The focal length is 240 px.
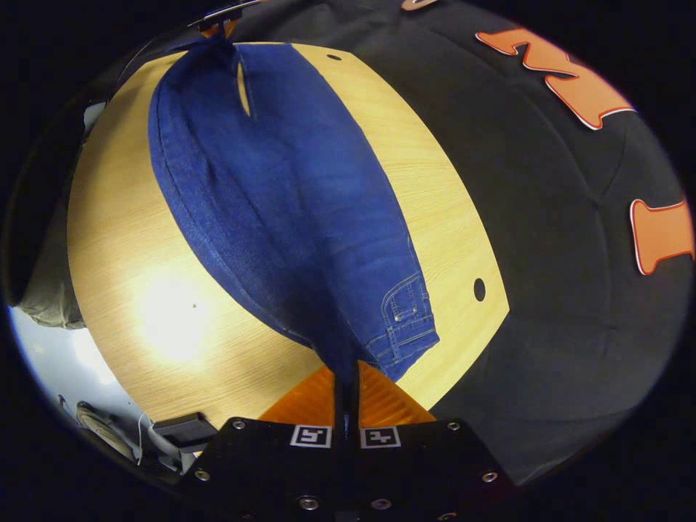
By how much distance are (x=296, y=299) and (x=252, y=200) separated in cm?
12.5

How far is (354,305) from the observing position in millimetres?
260

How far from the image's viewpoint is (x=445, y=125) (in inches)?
16.82

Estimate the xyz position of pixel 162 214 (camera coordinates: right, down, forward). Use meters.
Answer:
(-0.186, -0.054, 0.173)

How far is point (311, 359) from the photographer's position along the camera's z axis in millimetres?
224

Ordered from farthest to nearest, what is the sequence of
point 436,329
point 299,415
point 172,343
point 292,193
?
point 436,329 > point 292,193 > point 172,343 > point 299,415

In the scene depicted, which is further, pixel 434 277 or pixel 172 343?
pixel 434 277

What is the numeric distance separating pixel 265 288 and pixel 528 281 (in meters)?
0.564

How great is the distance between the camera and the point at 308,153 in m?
0.260

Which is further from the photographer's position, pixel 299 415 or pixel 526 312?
pixel 526 312

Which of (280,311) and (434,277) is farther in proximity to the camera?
(434,277)

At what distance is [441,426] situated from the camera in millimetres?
55

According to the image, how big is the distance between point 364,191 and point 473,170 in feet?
1.092

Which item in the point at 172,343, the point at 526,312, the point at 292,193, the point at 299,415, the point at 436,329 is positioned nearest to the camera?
the point at 299,415

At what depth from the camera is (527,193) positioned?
0.355 metres

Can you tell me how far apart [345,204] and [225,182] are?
144 mm

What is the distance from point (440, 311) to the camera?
352 mm

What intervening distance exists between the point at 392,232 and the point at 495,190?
0.320 m

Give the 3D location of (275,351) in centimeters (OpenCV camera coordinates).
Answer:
(-7.3, 10.2, 20.8)

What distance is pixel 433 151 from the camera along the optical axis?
466 millimetres

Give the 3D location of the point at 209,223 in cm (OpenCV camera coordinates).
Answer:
(-13.0, -4.1, 18.8)

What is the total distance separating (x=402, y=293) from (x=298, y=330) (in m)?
0.155

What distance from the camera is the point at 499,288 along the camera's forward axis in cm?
49.8
